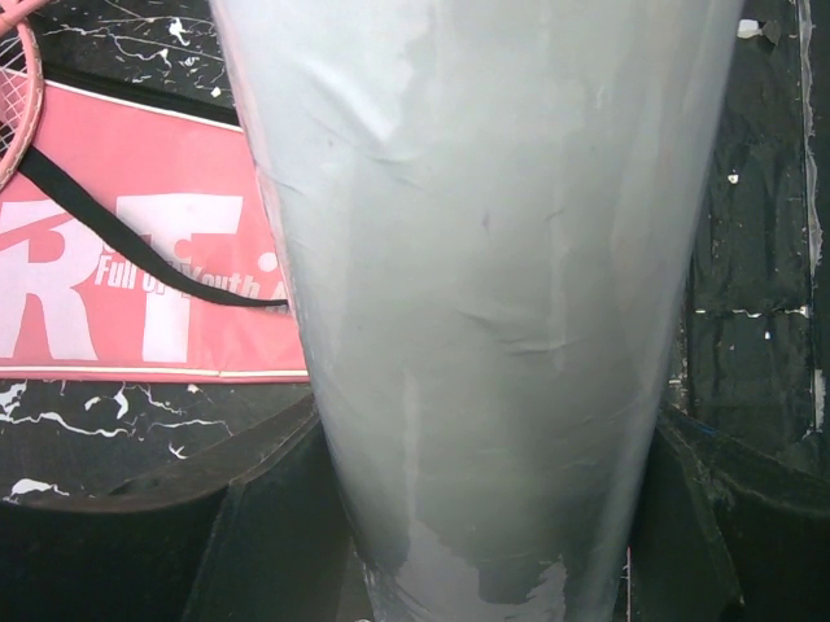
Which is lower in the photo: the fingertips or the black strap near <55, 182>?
The fingertips
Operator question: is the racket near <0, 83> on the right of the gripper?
No
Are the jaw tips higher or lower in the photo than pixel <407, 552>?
Higher
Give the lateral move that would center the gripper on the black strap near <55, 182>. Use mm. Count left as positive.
280
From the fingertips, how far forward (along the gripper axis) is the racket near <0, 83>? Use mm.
266
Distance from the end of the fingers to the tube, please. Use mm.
99
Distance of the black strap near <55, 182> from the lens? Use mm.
353
